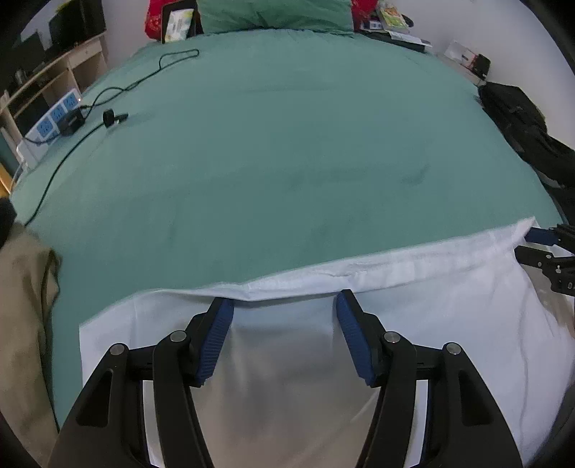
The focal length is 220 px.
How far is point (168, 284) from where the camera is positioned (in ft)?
0.426

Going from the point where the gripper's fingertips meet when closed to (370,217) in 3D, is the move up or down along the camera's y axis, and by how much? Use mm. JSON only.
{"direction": "up", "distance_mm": 49}

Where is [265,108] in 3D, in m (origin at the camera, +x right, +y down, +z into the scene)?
(-0.021, -0.152, 0.232)

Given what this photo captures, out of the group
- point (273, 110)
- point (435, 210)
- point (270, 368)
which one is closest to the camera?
point (270, 368)

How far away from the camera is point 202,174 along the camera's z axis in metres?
0.176

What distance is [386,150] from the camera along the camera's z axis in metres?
0.203

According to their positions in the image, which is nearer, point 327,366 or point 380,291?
point 327,366

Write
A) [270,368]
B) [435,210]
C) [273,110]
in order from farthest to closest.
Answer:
1. [273,110]
2. [435,210]
3. [270,368]

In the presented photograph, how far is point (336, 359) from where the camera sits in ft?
0.345

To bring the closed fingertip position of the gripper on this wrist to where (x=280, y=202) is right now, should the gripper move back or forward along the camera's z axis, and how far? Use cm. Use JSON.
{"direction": "forward", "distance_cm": 3.3}

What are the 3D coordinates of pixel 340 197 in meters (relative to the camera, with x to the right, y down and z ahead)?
(0.044, -0.030, 0.168)

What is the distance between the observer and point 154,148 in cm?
19.6

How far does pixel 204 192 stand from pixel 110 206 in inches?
3.89

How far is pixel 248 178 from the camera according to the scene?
6.86 inches

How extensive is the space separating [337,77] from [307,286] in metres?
0.358

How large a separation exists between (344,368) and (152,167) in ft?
0.743

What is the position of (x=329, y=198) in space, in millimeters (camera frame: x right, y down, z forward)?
(35, -29, 167)

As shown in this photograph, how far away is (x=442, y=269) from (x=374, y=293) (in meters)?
0.063

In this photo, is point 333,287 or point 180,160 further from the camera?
point 180,160

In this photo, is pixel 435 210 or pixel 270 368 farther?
pixel 435 210

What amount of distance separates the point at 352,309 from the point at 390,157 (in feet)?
0.556

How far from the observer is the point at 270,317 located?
0.115 meters

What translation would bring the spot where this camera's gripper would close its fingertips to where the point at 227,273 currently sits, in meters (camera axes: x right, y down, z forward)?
(-0.035, -0.012, 0.005)

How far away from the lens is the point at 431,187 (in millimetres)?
181

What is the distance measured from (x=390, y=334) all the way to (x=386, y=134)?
0.740ft

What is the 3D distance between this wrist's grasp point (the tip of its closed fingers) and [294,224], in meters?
0.050

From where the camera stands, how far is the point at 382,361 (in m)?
0.064
